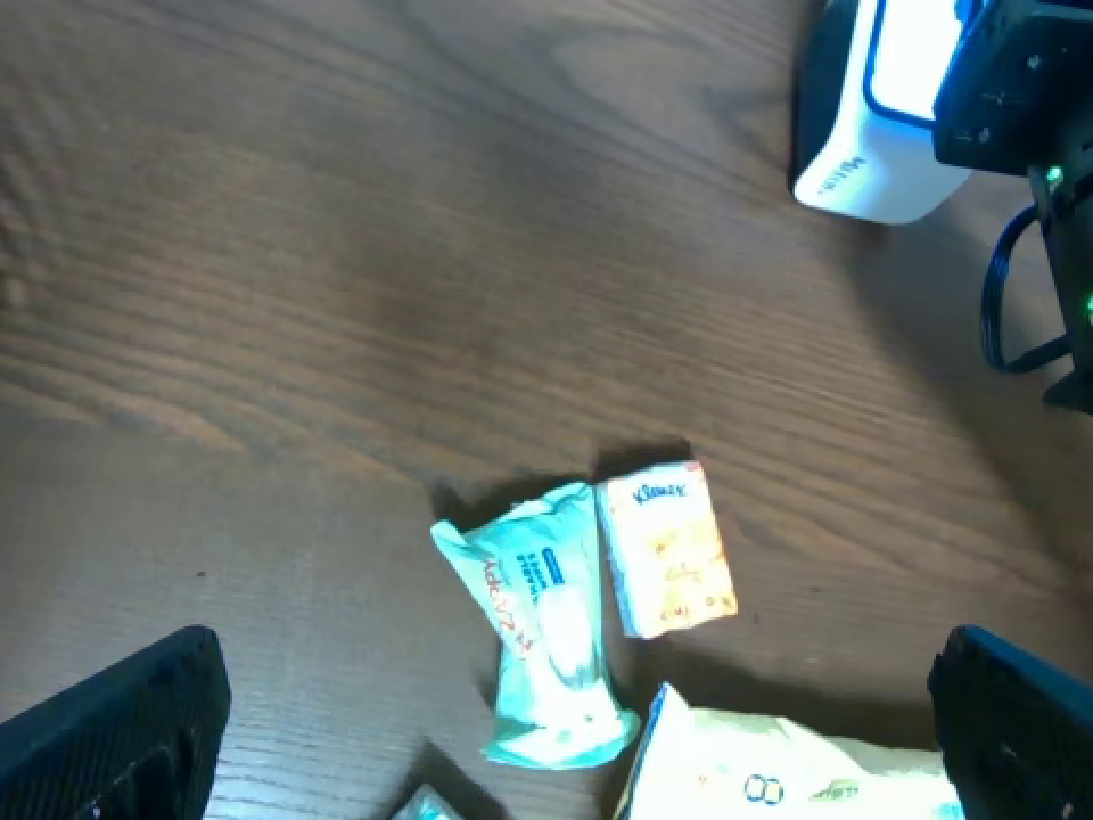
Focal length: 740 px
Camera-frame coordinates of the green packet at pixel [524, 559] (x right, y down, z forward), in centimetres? (-2.1, 6.3, 31.6)
